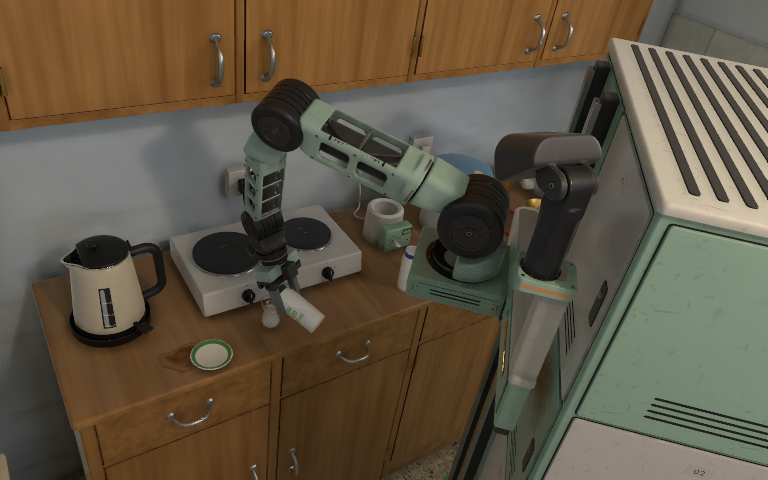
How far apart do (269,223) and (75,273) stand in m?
0.434

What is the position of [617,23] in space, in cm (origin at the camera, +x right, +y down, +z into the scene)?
(70.9, -65.8, 186.0)

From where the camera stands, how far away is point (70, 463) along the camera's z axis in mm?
2046

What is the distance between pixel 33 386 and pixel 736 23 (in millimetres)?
2684

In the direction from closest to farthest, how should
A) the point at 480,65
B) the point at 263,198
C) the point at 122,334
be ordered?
the point at 263,198 → the point at 122,334 → the point at 480,65

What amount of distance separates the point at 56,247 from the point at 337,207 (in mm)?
845

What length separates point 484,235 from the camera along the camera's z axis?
105.2 centimetres

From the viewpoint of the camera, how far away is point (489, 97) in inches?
84.85

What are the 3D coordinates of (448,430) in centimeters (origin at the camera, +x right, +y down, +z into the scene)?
(24.2, 71.5, 230.0)

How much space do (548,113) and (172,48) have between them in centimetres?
161.3

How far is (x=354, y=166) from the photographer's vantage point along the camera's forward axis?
107.6cm

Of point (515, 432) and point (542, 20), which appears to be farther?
point (542, 20)

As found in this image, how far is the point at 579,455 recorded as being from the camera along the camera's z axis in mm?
811

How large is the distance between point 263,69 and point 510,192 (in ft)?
3.991

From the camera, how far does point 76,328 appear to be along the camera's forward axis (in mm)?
1437

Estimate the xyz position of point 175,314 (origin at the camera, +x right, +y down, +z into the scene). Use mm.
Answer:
(-523, 187, 1535)

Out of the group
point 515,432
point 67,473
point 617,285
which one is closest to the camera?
point 617,285

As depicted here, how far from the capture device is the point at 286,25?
1273 millimetres

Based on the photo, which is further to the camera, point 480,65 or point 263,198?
point 480,65

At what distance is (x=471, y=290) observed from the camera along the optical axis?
3.593ft

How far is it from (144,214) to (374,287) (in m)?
0.659

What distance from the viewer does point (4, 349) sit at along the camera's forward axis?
1665 millimetres

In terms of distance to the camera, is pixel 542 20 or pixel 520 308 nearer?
pixel 520 308
